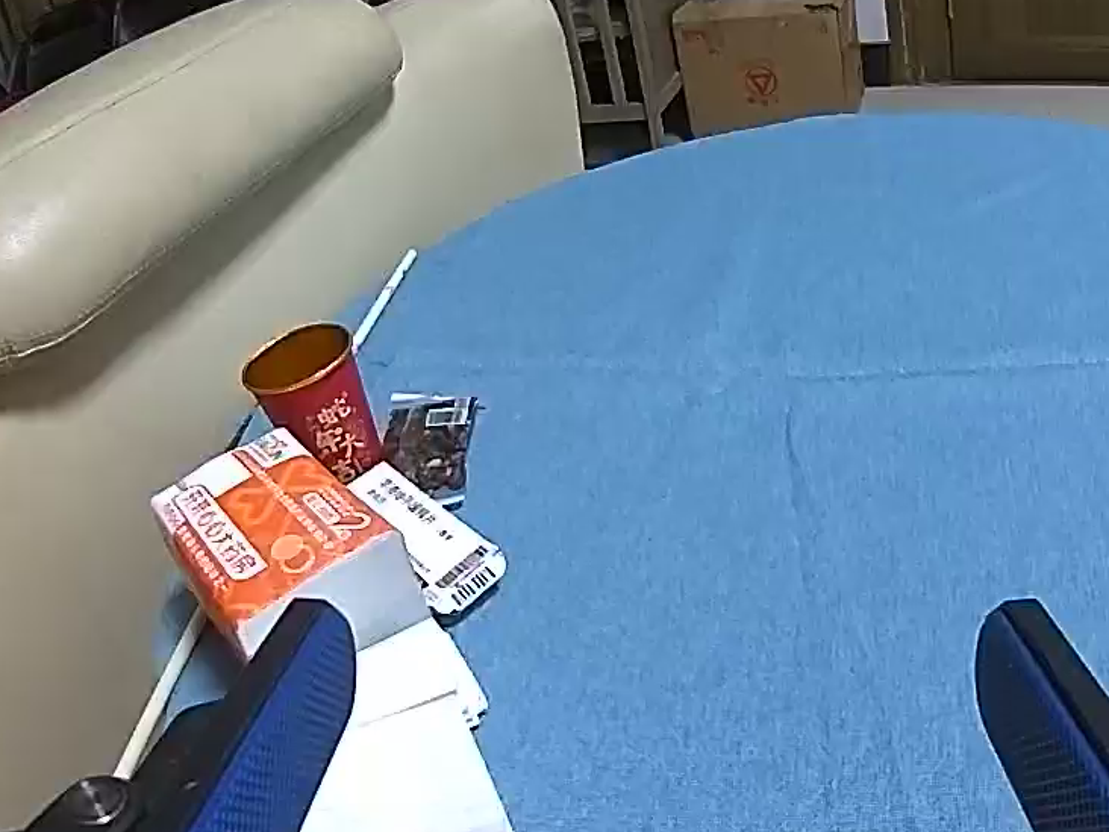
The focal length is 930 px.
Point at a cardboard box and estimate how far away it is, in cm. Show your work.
Location: (765, 52)
Edges: (682, 67), (857, 38)
Size in pixels = sqrt((857 - 682)^2 + (67 - 38)^2) = 177 px
Real size ≈ 46.9 cm
Distance = focal length * real size / size in pixels = 930 * 46.9 / 177 = 246.4 cm
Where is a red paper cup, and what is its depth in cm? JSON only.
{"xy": [314, 393], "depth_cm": 49.0}
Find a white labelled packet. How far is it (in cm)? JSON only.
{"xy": [441, 544], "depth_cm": 45.3}
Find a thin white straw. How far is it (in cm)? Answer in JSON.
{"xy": [384, 294], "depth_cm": 72.5}
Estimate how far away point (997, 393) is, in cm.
49.9
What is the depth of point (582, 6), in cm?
214.3
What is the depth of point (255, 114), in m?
0.601
